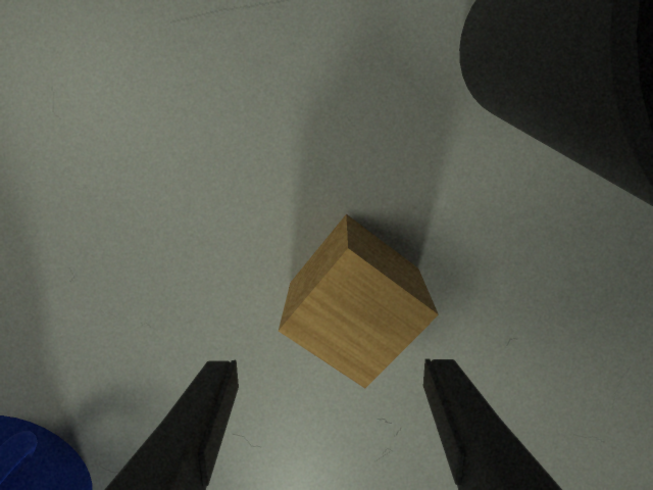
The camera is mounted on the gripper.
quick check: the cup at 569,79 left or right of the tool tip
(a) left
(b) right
(b)
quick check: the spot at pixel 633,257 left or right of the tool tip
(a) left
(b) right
(b)
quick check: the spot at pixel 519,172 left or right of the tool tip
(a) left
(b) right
(b)
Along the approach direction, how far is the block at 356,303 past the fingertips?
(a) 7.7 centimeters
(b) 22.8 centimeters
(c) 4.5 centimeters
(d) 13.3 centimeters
(c)
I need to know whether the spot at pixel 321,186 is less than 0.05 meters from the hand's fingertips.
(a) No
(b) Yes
(a)
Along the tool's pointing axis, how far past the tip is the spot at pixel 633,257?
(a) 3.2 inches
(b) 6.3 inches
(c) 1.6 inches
(a)
